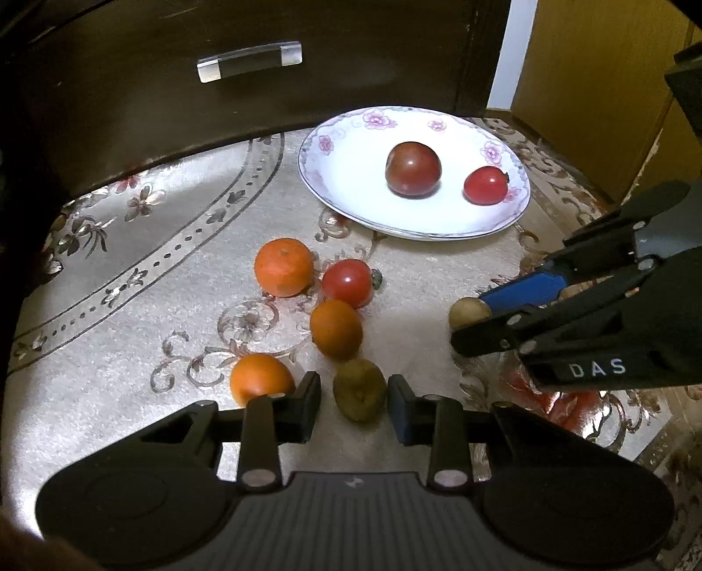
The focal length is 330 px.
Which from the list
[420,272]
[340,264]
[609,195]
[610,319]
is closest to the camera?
[610,319]

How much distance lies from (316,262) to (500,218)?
13.5cm

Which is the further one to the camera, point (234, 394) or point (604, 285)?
point (234, 394)

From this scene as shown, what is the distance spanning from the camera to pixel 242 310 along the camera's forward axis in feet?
0.627

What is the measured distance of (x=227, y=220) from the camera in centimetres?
23.3

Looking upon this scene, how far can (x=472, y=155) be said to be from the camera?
0.263 m

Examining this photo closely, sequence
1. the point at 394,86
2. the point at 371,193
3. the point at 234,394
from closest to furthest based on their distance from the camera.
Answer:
the point at 234,394 → the point at 371,193 → the point at 394,86

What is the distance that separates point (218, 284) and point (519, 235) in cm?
22.6

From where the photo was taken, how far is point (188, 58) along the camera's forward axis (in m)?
0.195

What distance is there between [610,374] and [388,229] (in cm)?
14.2

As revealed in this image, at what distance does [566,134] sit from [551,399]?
30.90 inches

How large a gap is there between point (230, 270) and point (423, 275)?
0.420 ft

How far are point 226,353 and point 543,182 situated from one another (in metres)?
0.321

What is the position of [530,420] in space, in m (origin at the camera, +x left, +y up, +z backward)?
(-0.051, -0.033, -0.081)

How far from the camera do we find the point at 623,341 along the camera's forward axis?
0.066m

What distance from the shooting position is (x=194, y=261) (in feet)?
0.693

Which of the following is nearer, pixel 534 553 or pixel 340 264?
pixel 534 553

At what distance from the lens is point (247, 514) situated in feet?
0.158

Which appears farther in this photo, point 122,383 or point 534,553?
point 122,383

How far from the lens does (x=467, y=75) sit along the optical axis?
0.930 feet

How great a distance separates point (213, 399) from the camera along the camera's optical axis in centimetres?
16.0

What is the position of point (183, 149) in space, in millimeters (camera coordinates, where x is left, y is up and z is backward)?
(169, 155, -267)

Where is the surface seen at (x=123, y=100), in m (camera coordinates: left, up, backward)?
(0.208, 0.185, -0.197)
